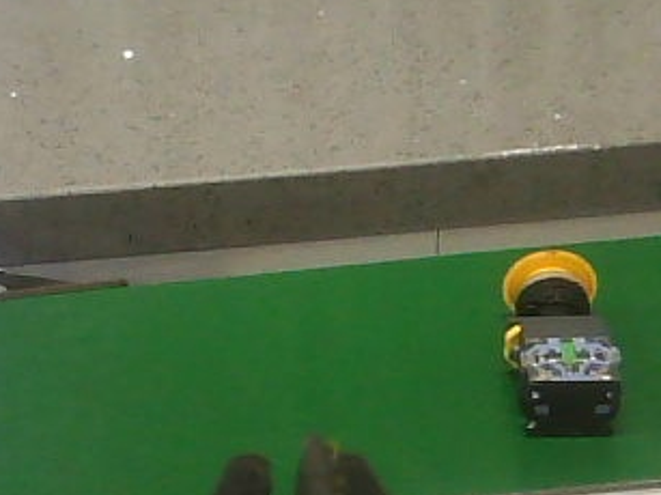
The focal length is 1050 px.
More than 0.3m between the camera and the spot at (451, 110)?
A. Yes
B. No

A. Yes

